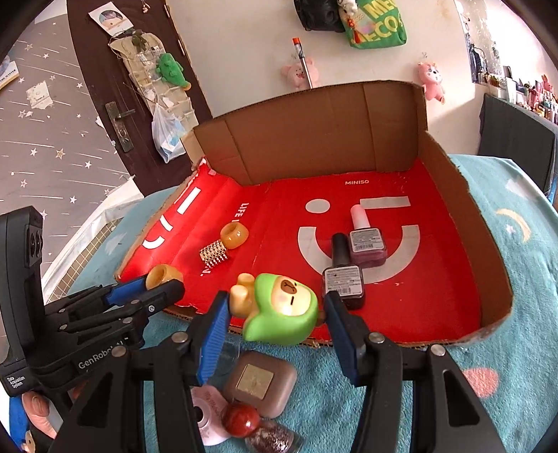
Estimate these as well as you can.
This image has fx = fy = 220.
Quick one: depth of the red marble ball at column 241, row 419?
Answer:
The depth at the red marble ball at column 241, row 419 is 3.7 inches.
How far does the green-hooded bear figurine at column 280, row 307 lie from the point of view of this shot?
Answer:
Along the camera's viewing axis, the green-hooded bear figurine at column 280, row 307 is 3.7 inches out.
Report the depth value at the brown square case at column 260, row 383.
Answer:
The camera sees the brown square case at column 260, row 383 at a depth of 4.9 inches.
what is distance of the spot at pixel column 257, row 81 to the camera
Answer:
From where the picture was taken, the spot at pixel column 257, row 81 is about 44.6 inches away.
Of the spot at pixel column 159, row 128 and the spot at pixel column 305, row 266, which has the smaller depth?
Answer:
Of the two, the spot at pixel column 159, row 128 and the spot at pixel column 305, row 266, the one nearest the camera is the spot at pixel column 305, row 266.
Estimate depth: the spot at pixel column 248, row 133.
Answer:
The depth at the spot at pixel column 248, row 133 is 12.6 inches.
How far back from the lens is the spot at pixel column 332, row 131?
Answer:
Seen from the camera, the spot at pixel column 332, row 131 lies at a depth of 11.1 inches.
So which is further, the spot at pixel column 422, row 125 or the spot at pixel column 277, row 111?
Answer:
Measured from the camera, the farther of the spot at pixel column 422, row 125 and the spot at pixel column 277, row 111 is the spot at pixel column 277, row 111.
